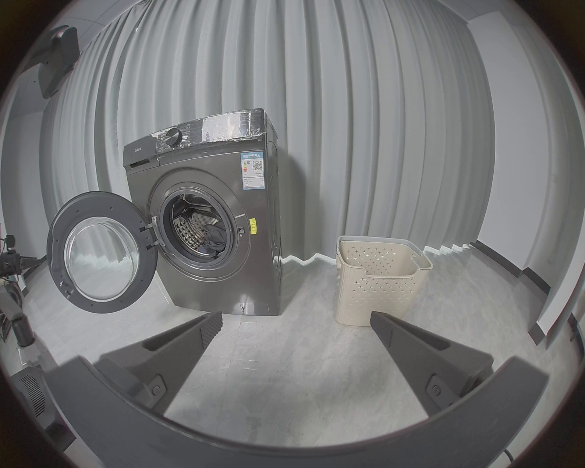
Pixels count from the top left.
* **depth at point <299, 219>:** 1130 mm.
* **point <331, 270> distance from viewpoint:** 1078 mm.
* **shallower of point <187, 277> and point <329, 214>:** Point <187, 277>.
* **camera range to point <256, 286>:** 634 mm.
* **point <339, 254> range from camera:** 608 mm.
* **point <175, 280> range from camera:** 635 mm.
